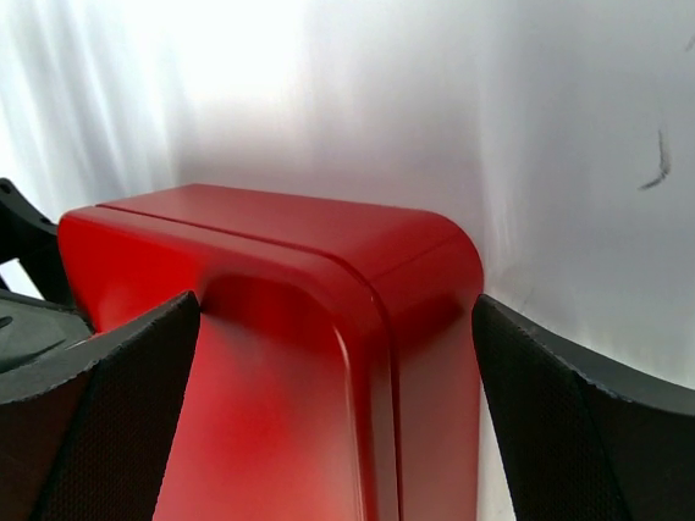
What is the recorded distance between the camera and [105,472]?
9.0cm

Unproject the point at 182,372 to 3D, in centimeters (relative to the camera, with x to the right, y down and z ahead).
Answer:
(-4.5, 3.1, 13.2)

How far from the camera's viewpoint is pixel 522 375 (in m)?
0.11

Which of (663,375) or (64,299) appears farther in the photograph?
(64,299)

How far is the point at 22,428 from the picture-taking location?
2.60 inches

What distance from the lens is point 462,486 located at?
0.17m

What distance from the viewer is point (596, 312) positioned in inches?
5.39

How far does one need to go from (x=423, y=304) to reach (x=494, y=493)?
99 millimetres

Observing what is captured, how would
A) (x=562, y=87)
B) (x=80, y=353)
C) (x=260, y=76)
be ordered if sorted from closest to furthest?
1. (x=80, y=353)
2. (x=562, y=87)
3. (x=260, y=76)

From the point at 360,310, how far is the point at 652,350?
8.2 cm

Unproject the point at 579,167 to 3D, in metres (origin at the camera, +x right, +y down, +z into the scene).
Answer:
(0.063, -0.025, 0.129)

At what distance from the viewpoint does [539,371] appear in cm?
10.0

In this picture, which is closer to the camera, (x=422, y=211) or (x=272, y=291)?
(x=272, y=291)

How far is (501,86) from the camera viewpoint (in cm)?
13.6

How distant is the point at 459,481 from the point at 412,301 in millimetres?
75

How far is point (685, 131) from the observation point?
0.11 metres

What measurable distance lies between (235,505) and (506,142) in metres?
0.16

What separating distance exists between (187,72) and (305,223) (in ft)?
0.41

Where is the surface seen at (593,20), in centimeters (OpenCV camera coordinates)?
(6.1, -6.0, 11.6)

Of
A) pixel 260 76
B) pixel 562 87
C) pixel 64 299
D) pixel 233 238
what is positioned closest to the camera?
pixel 562 87

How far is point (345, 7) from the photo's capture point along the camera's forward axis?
0.530 ft

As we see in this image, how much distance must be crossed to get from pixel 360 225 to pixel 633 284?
0.256 ft

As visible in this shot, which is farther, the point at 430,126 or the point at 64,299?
the point at 64,299
